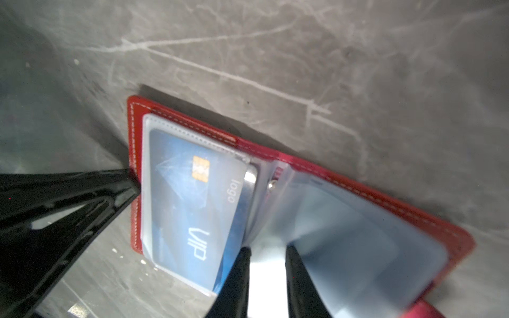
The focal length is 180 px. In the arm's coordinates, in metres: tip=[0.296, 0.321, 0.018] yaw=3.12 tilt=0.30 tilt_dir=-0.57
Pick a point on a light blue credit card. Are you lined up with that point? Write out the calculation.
Light blue credit card: pixel (187, 198)
Spot straight below the gripper: (263, 254)
Error right in the picture ≈ -0.043 m
Error up in the picture ≈ 0.027 m
Picture right, in the arm's axes = (cos(yaw), sin(yaw)) = (cos(3.12), sin(3.12)) = (-1.000, 0.022)
Picture up, in the arm's axes = (-sin(yaw), cos(yaw)) = (-0.022, -1.000)
Move = error right × picture right + error up × picture up = -0.043 × (-1.000, 0.022) + 0.027 × (-0.022, -1.000) = (0.042, -0.028) m
Goal = tip + move = (0.296, 0.321) + (0.042, -0.028) = (0.338, 0.293) m
Length of the move = √(0.042² + (-0.028)²) = 0.050 m
Lined up (within 0.02 m)? 0.050 ≥ 0.02, so no
